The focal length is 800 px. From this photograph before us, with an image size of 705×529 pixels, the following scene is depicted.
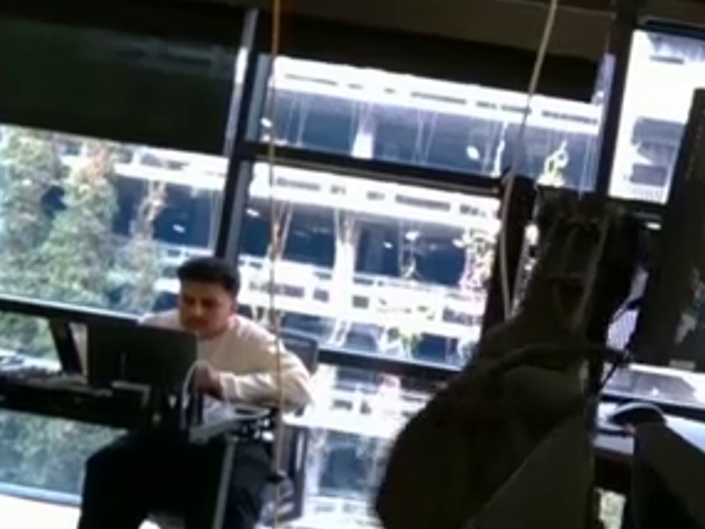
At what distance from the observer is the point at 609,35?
3.159 m

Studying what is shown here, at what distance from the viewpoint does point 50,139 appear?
11.764 ft

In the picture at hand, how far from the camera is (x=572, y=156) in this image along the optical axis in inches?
126.06

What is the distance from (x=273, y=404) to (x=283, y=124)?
137.0cm

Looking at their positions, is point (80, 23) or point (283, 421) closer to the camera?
point (283, 421)

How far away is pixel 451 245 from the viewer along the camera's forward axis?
3.294 m

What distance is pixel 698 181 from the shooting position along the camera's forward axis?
974 millimetres

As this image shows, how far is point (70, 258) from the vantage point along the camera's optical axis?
3.561 m

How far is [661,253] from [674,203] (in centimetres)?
6.6

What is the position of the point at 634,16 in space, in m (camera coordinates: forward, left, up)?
(3.133, -1.130, 1.011)

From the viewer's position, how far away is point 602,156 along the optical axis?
317.1cm

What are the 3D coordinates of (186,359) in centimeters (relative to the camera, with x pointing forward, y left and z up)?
(221.4, 41.7, -25.1)

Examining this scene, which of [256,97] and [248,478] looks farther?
[256,97]

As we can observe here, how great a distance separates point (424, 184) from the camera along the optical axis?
130.65 inches

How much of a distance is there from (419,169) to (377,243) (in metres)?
0.349

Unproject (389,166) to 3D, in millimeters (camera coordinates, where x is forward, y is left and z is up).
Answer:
(3346, -162, 397)

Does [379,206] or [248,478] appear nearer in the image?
[248,478]

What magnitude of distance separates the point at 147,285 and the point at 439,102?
1.399m

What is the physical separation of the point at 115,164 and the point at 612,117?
2.024 m

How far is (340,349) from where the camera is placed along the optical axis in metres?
3.370

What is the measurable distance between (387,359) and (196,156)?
1121mm
